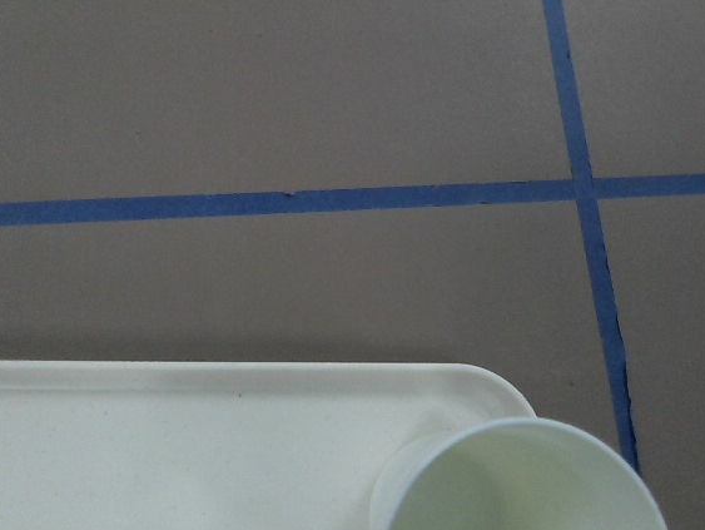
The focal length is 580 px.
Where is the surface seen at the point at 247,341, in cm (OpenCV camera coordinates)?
(-4.2, 3.1, 23.4)

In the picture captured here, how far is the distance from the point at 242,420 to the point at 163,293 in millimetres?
60

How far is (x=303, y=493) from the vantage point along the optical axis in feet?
0.728

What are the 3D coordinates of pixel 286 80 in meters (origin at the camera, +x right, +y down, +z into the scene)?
(-0.030, -0.082, 0.261)

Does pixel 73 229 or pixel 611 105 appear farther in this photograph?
pixel 611 105

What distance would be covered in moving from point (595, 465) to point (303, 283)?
0.412 ft

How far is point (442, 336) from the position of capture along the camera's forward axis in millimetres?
242

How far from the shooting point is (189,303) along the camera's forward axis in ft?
0.771

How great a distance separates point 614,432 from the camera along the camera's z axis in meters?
0.239

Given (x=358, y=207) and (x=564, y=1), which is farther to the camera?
(x=564, y=1)

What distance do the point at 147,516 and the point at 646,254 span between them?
0.762 feet

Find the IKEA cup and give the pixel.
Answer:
(527, 500)

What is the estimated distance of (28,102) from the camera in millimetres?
247

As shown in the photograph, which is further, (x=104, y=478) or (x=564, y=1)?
(x=564, y=1)

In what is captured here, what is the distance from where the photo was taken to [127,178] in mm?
244

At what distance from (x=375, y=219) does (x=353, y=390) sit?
0.072 m

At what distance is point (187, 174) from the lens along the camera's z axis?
247 mm

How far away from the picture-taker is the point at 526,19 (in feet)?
0.919
